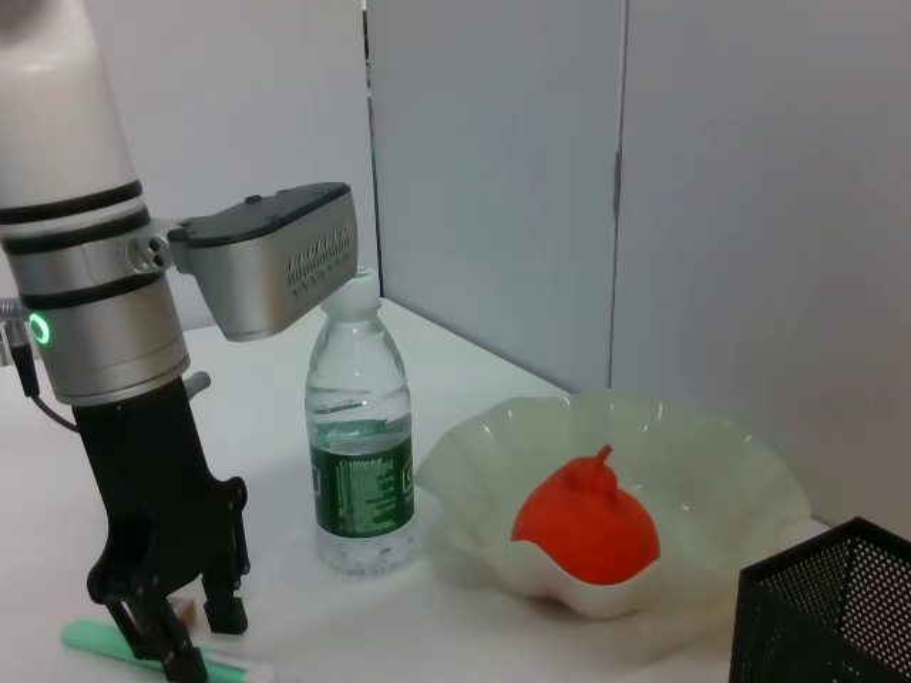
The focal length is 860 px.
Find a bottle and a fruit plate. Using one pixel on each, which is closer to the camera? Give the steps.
Bottle: at (359, 399), depth ≈ 47.3 cm
Fruit plate: at (719, 494), depth ≈ 54.0 cm
Compare the depths: 47.3 < 54.0
Closer to the camera: bottle
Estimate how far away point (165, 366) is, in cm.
36.3
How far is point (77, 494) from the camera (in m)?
0.602
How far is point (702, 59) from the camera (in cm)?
55.9
